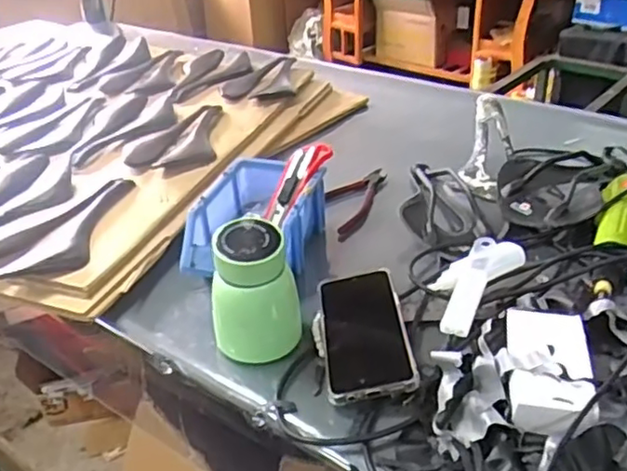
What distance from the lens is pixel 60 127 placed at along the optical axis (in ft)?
3.397

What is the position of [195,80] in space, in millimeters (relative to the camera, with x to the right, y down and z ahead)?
(-219, -289, 1207)

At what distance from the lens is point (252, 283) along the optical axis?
573mm

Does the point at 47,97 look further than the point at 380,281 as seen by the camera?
Yes

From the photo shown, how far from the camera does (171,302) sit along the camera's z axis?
2.256 ft

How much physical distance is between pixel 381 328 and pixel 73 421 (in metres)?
1.072

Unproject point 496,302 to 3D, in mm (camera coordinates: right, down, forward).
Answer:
(185, 68, 655)

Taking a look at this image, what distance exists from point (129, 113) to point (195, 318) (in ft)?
1.771

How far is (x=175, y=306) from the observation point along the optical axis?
0.685 meters

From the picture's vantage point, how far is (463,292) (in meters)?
0.637

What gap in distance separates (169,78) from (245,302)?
0.746m

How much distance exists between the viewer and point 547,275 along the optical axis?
28.12 inches

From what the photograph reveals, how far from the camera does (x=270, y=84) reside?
1.165 m

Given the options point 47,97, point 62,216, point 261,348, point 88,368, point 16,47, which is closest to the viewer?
point 261,348

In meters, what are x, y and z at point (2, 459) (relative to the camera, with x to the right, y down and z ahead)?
(-0.690, 0.496, 1.435)

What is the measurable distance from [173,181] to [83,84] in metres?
0.492

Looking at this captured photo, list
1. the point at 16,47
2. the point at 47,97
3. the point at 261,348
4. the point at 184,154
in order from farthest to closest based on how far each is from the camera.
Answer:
the point at 16,47 → the point at 47,97 → the point at 184,154 → the point at 261,348

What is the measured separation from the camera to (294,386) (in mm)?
585

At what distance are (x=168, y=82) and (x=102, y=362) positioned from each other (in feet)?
1.948

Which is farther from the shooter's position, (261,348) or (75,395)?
(75,395)

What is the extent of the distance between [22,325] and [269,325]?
0.966 meters

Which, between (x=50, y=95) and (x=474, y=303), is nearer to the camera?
(x=474, y=303)

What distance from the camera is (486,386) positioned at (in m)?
0.564
